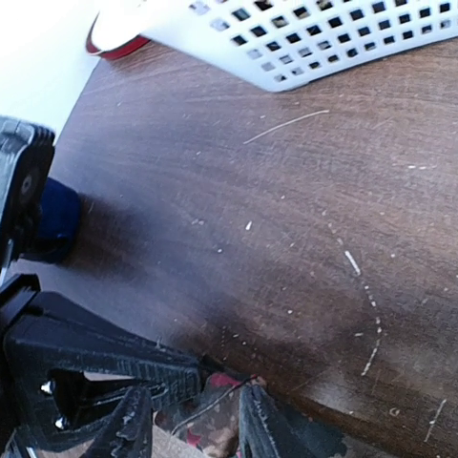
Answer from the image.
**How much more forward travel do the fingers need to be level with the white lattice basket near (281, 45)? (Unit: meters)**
It's 0.088 meters.

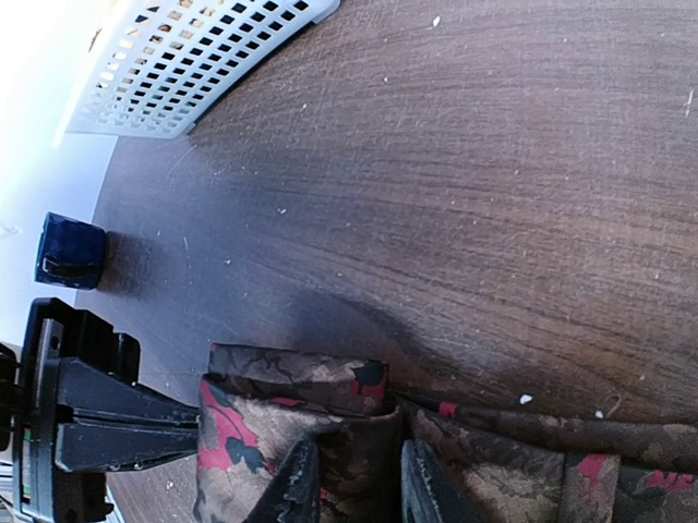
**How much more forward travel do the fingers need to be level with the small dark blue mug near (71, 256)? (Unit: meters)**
It's 0.255 meters.

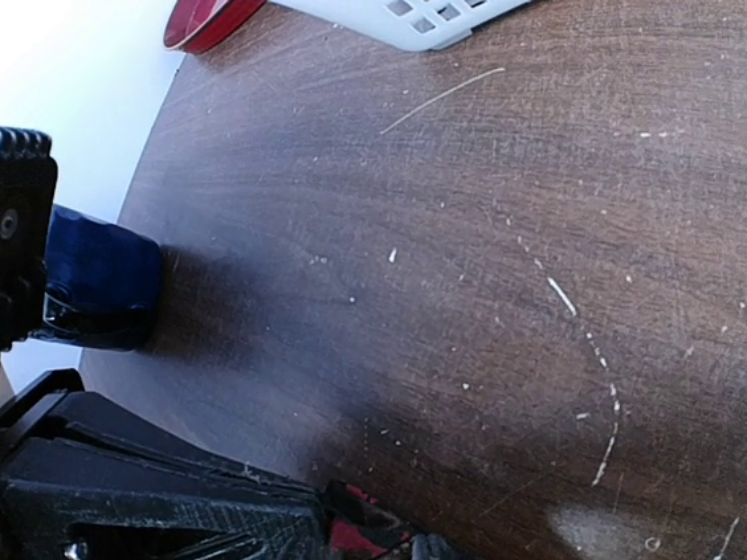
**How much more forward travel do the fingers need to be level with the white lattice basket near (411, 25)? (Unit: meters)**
It's 0.097 meters.

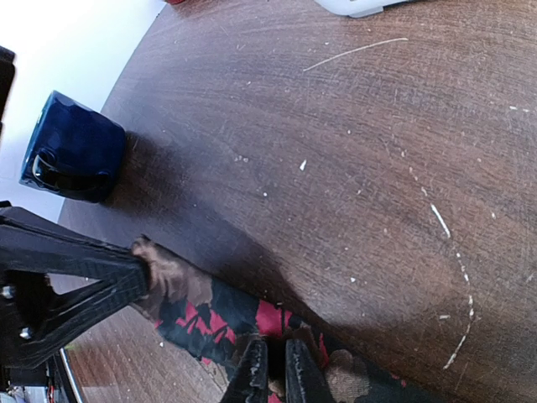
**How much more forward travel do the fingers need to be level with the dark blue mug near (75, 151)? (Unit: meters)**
It's 0.127 meters.

